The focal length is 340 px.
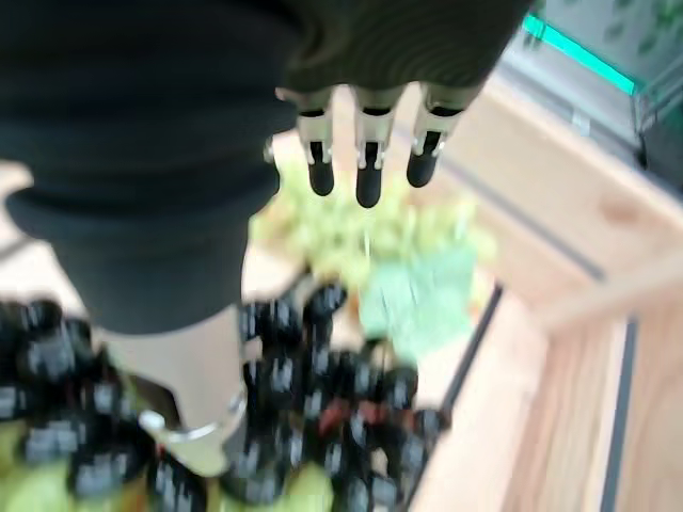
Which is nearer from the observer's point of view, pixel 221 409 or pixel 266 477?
pixel 221 409

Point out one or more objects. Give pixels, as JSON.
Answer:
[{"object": "black grapes", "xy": [320, 395]}]

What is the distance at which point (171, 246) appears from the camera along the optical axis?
54mm

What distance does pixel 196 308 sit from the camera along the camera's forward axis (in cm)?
6.3

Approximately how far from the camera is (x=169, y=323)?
0.063 m

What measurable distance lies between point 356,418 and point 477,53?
0.434ft

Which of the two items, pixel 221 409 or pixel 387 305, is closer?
pixel 221 409

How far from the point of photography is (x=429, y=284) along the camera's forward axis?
0.748 ft

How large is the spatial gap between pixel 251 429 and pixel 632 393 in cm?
21.3

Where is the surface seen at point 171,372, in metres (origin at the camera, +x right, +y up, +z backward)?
(-0.031, -0.021, -0.069)

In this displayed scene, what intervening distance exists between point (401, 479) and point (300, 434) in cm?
4.7

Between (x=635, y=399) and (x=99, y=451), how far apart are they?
25.7 cm

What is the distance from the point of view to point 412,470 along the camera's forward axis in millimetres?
138

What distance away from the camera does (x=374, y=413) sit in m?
0.147

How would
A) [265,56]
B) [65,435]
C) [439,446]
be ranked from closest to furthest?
[265,56]
[65,435]
[439,446]

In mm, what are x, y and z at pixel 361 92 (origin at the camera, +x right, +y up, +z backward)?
(10, 48, -90)

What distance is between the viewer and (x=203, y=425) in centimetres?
7.9

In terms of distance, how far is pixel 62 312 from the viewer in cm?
13.4
